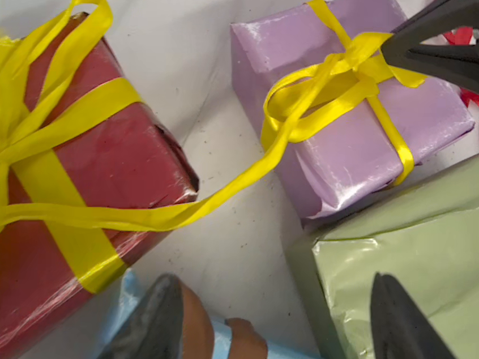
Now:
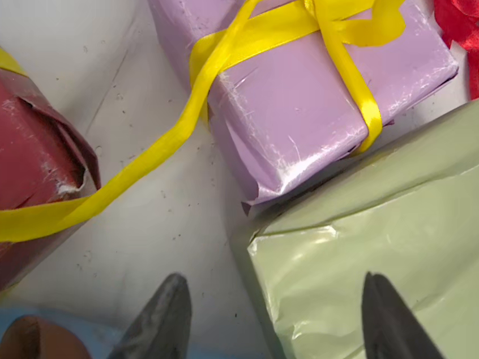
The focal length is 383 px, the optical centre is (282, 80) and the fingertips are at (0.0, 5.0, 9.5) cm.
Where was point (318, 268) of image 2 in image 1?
[364, 269]
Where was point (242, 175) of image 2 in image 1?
[304, 196]
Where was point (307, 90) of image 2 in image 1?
[357, 133]
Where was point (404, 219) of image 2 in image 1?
[430, 240]
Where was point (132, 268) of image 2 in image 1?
[209, 266]
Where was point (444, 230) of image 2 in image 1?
[462, 252]
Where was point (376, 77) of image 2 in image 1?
[409, 126]
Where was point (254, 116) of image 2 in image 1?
[318, 150]
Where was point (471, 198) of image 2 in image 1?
out of view
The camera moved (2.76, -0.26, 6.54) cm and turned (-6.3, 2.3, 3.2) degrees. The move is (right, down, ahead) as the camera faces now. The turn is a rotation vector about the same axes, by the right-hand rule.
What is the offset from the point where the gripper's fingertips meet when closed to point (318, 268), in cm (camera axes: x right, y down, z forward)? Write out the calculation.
In image 1: (364, 269)
Lens distortion: small
With the camera's turn undone = (364, 269) rotated by (6.3, -2.3, -3.2) degrees = (353, 214)
Disparity in y = 214 - 268 = -54 px
Pixels from centre = 214 - 80 = 134 px
Depth = (focal length * move down - pixels from centre * move ahead) / disparity = (383 * (-0.26) - 134 * 6.54) / (-54) = (-99.58 - 876.36) / (-54) = -975.94 / (-54) = 18.1 cm
Right of the camera ≈ 1.7 cm
Down from the camera ≈ 8.3 cm
Offset = (right, down, depth) - fingertips = (1.7, 8.3, 18.1) - (0.0, 5.0, 9.5) = (1.7, 3.3, 8.6) cm
Between the fingers? no
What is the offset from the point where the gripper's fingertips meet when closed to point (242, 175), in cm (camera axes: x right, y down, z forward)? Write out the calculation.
In image 1: (304, 196)
Lens distortion: small
With the camera's turn undone = (304, 196) rotated by (6.3, -2.3, -3.2) degrees = (293, 150)
Disparity in x = 293 - 242 = 51 px
Pixels from centre = 293 - 282 = 11 px
Depth = (focal length * move right - pixels from centre * move ahead) / disparity = (383 * 2.76 - 11 * 6.54) / 51 = (1057.08 - 71.94) / 51 = 985.14 / 51 = 19.3 cm
Right of the camera ≈ -2.1 cm
Down from the camera ≈ 4.5 cm
Offset = (right, down, depth) - fingertips = (-2.1, 4.5, 19.3) - (0.0, 5.0, 9.5) = (-2.1, -0.5, 9.8) cm
Between the fingers? no
